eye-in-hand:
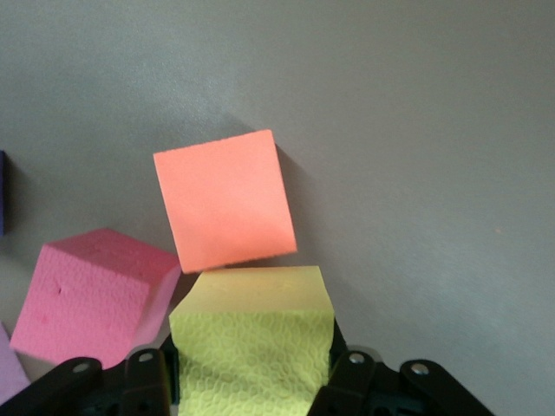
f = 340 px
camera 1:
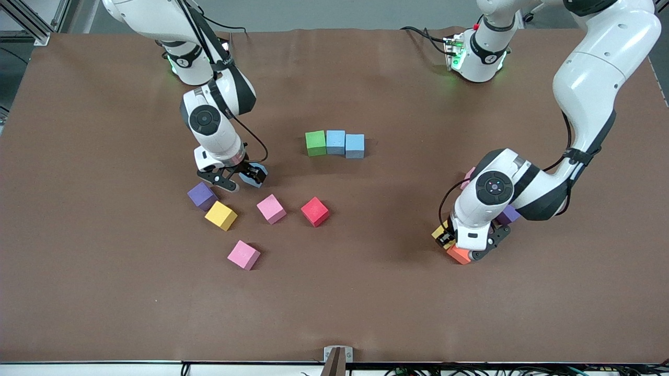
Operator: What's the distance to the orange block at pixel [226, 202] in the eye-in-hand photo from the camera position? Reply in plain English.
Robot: The orange block at pixel [226, 202] in the eye-in-hand photo appears at a camera distance of 16.6 cm.
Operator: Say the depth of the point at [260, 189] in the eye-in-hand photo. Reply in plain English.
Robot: The distance between the camera and the point at [260, 189] in the eye-in-hand photo comes out to 16.6 cm.
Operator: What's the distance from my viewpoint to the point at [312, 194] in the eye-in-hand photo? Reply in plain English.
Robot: The point at [312, 194] in the eye-in-hand photo lies at roughly 22.5 cm from the camera.
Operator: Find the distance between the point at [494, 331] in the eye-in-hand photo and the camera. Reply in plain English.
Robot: Seen from the camera, the point at [494, 331] in the eye-in-hand photo lies at a depth of 22.9 cm.
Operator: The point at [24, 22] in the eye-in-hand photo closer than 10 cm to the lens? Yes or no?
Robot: no
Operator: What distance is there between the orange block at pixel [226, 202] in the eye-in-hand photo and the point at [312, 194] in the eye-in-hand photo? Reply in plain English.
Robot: The vector from the orange block at pixel [226, 202] in the eye-in-hand photo to the point at [312, 194] in the eye-in-hand photo has a length of 7.6 cm.
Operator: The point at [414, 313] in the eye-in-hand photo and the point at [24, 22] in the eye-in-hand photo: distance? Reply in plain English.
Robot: Between the point at [414, 313] in the eye-in-hand photo and the point at [24, 22] in the eye-in-hand photo, the distance is 32.4 cm.
